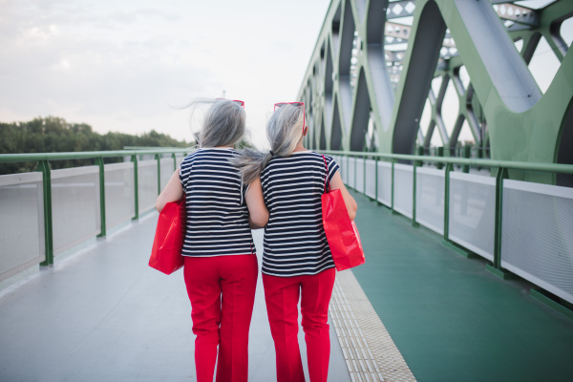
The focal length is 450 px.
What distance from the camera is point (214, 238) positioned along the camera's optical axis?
205 cm

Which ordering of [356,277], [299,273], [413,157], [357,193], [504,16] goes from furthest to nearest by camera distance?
[504,16] > [357,193] > [413,157] > [356,277] > [299,273]

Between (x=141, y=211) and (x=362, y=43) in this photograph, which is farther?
(x=362, y=43)

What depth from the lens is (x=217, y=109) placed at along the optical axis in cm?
212

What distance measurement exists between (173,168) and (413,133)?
582 centimetres

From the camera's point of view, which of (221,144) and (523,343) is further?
(523,343)

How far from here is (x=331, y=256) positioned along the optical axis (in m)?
2.12

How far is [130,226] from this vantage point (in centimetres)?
706

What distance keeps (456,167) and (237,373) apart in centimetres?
2444

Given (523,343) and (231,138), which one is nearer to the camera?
(231,138)

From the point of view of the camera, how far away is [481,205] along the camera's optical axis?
4.59 meters

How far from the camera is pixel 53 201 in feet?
15.1

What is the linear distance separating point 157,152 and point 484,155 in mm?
19454

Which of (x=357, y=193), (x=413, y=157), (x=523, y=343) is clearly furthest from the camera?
(x=357, y=193)

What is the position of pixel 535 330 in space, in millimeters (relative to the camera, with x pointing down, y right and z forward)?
(934, 1660, 3008)

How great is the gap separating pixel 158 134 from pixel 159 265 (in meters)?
28.8

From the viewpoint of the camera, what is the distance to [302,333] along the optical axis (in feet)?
9.82

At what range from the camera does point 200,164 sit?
2049 millimetres

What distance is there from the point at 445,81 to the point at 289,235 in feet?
118

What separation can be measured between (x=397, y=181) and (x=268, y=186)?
20.5 ft

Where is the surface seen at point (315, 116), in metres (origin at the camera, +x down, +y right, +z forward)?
(-5.90, 2.32, 35.94)

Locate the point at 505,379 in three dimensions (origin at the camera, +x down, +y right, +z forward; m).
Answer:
(0.99, 1.15, 2.36)

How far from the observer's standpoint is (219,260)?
2.02 m
